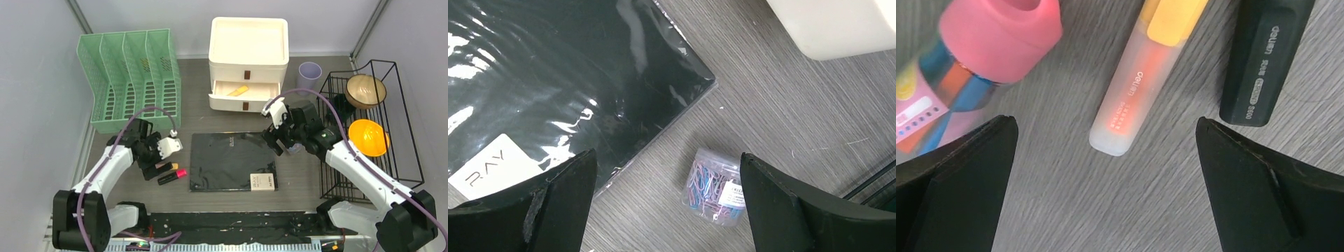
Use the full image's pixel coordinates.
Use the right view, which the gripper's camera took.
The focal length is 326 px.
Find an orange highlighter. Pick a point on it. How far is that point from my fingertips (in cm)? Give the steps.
Where the fingertips would meet: pixel (1106, 123), depth ≈ 14.9 cm
Orange highlighter: pixel (1162, 49), depth ≈ 13.7 cm
Ahead = object depth − fingertip depth = 13.7 − 14.9 = -1.2 cm
Right of the fingertips ≈ 2.4 cm
Down from the fingertips ≈ -3.3 cm
Straight-line distance = √(ahead² + right² + down²) = √((-1.2)² + 2.4² + (-3.3)²) = 4.3 cm
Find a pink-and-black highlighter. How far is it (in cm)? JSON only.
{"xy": [1278, 8], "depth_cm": 12.3}
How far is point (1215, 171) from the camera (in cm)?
12.2
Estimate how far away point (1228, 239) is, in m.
0.11
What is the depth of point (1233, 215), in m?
0.10
